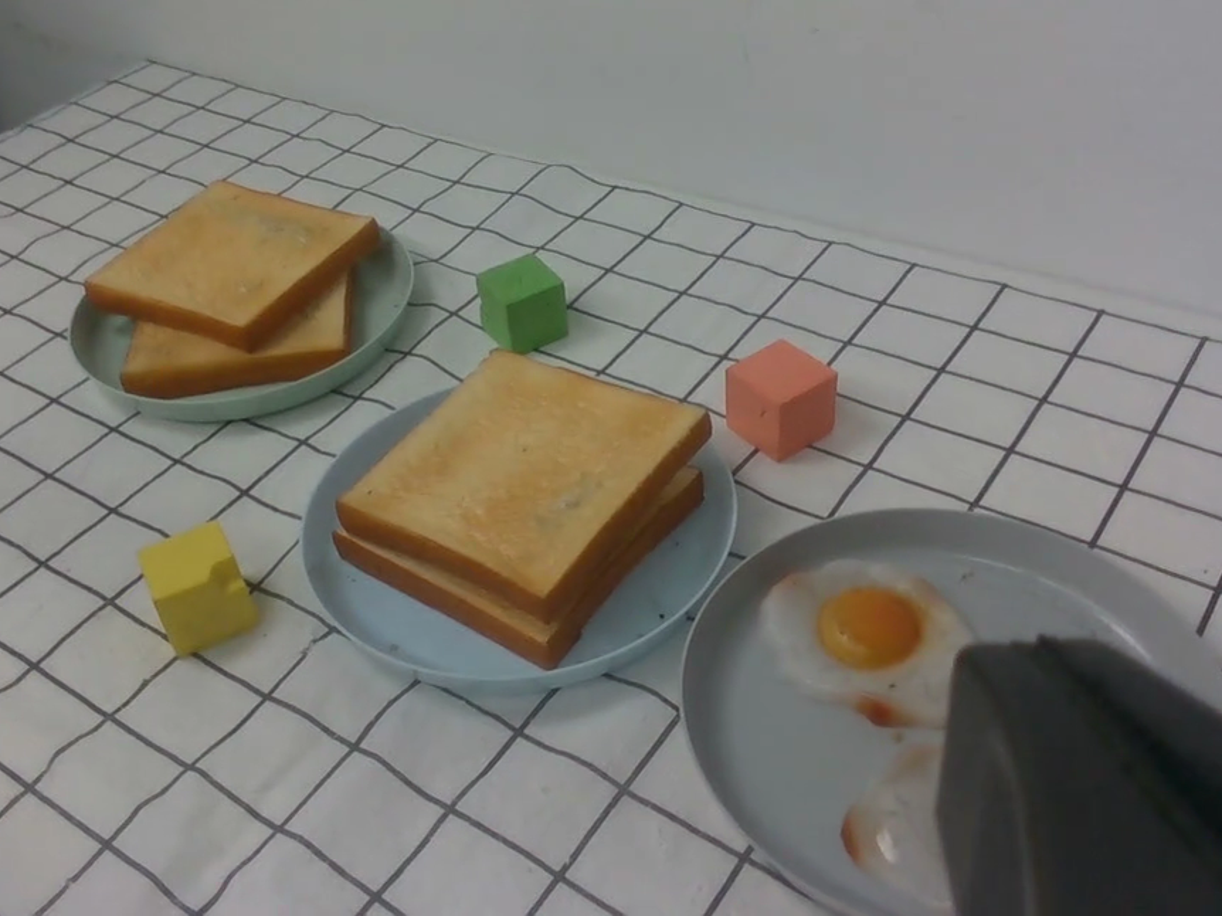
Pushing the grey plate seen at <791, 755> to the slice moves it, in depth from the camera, farther
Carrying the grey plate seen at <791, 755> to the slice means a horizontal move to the left in the frame.
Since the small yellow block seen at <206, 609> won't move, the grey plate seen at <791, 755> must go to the left in the image to meet it.
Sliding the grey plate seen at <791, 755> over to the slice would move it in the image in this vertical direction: up.
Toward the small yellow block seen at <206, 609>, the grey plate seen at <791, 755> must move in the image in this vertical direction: up.
